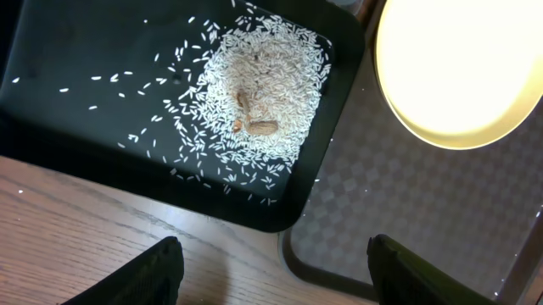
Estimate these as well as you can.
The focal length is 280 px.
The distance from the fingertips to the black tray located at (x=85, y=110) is 216 millimetres.
